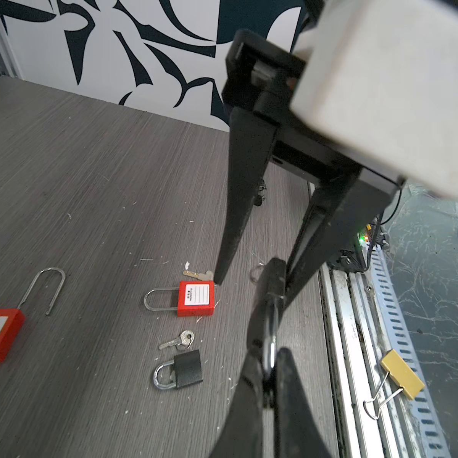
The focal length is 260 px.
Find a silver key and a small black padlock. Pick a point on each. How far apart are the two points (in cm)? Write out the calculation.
Silver key: pixel (185, 339), depth ~ 31.5 cm
Small black padlock: pixel (187, 361), depth ~ 29.1 cm
Offset across the image ~ 1.7 cm
Depth offset = 31.5 - 29.1 = 2.4 cm
Distance = sqrt(offset across the image**2 + depth offset**2) = sqrt(1.7**2 + 2.4**2) = 2.9 cm
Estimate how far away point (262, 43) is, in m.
0.109
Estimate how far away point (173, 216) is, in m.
0.435
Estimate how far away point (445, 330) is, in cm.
41.4
